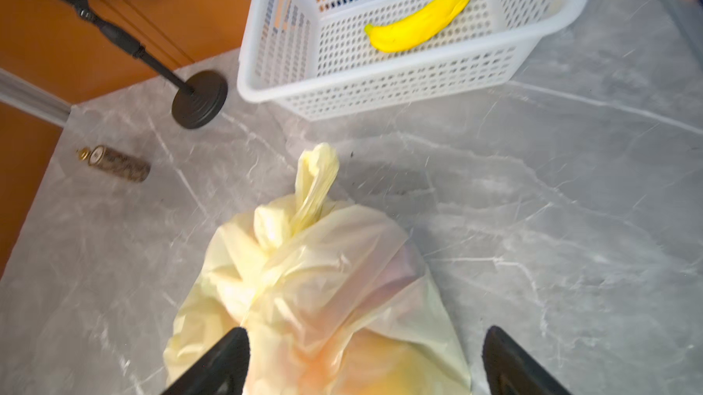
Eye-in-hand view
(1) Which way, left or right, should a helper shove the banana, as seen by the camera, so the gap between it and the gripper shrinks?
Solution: left
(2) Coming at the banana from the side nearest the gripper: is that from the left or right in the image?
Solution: left
